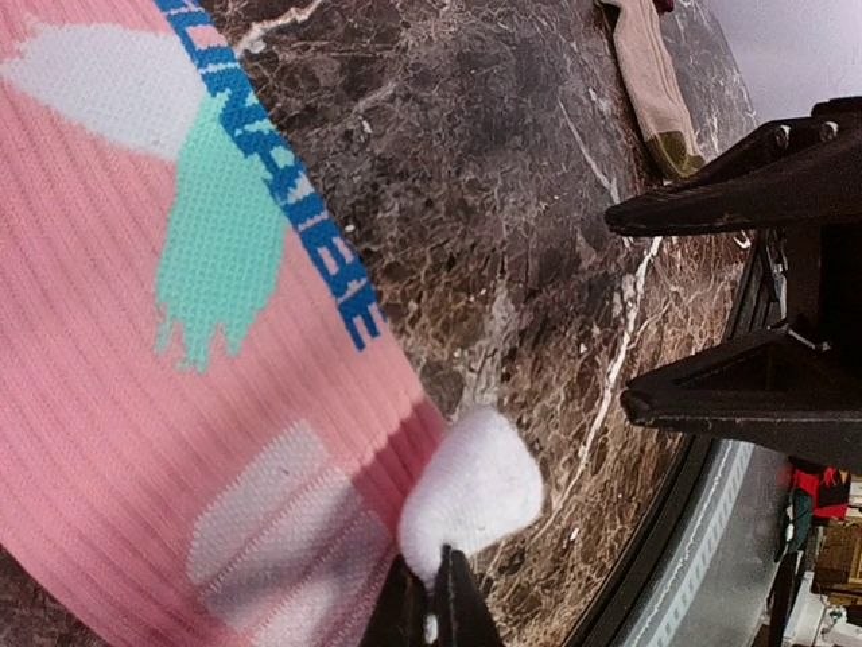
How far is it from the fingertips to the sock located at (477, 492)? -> about 2 cm
